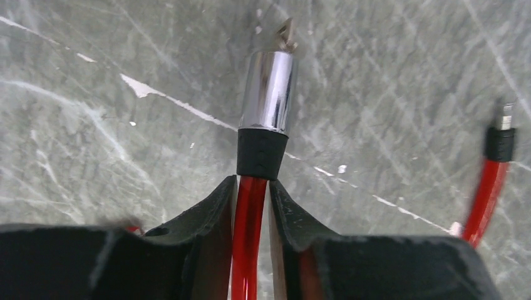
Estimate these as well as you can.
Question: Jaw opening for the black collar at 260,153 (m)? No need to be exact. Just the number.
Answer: 0.02

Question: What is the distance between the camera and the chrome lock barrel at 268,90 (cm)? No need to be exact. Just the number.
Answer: 13

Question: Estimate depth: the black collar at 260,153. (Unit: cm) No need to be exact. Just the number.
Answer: 12

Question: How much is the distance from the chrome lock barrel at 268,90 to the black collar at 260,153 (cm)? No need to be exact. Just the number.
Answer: 3

